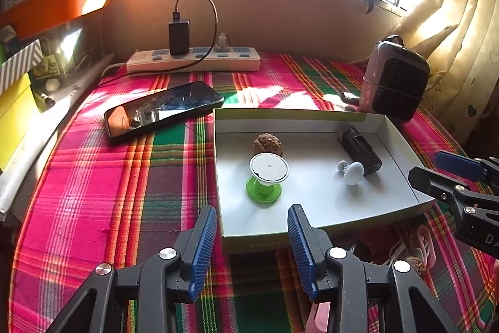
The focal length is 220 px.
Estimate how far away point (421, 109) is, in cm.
42.3
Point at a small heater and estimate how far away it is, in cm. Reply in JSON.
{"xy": [395, 81], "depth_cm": 27.8}
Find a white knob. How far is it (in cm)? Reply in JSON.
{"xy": [353, 172], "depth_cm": 21.2}
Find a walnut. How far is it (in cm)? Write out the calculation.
Position in the image: (268, 144)
Edge pixels: (253, 142), (282, 145)
Apparent size = √((282 − 253)² + (145 − 142)²) = 29 px
Actual size ≈ 2.9 cm
Depth = focal length × actual size / apparent size = 220 × 2.9 / 29 = 22.0 cm
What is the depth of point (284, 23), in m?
0.477
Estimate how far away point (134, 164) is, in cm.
21.1
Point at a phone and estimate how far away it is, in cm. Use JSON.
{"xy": [163, 111], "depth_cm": 26.2}
